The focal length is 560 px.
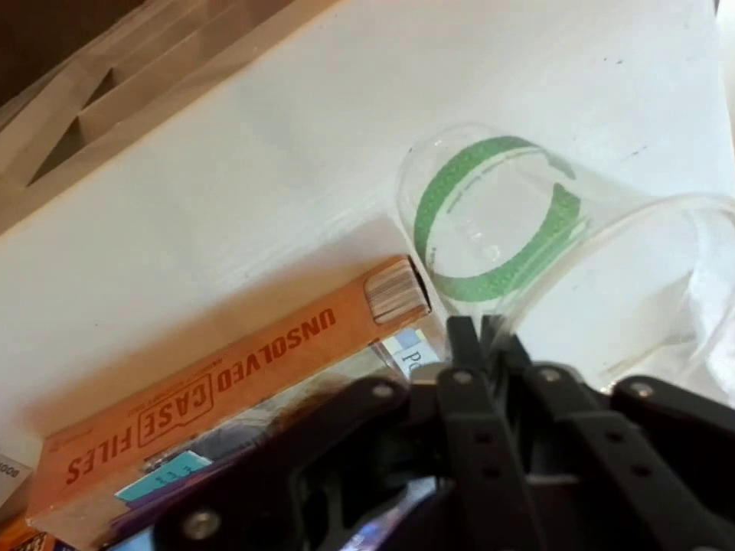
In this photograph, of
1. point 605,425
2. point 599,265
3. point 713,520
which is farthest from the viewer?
point 599,265

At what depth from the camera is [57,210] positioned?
0.265 m

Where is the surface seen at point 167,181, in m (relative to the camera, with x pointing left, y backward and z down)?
(0.095, -0.268, -0.044)

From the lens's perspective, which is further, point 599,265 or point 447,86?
point 599,265

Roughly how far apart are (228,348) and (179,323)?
3.2cm

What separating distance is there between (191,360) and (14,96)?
45.90 inches

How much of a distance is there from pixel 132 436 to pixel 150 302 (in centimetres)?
7.6

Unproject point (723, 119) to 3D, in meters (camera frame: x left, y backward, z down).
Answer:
(-0.197, -0.308, -0.087)

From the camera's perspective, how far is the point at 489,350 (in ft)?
0.503

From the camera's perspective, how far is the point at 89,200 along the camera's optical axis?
0.266 m

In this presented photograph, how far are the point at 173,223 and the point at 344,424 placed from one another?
203mm

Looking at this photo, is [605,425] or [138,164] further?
[138,164]

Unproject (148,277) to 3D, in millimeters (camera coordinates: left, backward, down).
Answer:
(114, -295, 1)

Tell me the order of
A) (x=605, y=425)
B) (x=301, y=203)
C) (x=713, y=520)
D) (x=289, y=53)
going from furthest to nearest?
(x=301, y=203), (x=289, y=53), (x=605, y=425), (x=713, y=520)

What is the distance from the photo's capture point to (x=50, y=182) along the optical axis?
28.0cm

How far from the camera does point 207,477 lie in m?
0.315

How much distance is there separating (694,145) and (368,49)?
0.645 feet

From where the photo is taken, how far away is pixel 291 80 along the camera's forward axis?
9.96 inches

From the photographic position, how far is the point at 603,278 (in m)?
0.361

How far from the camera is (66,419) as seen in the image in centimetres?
34.0

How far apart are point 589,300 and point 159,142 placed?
0.277 meters

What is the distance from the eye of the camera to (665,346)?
40.6cm

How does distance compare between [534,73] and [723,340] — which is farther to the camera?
[723,340]
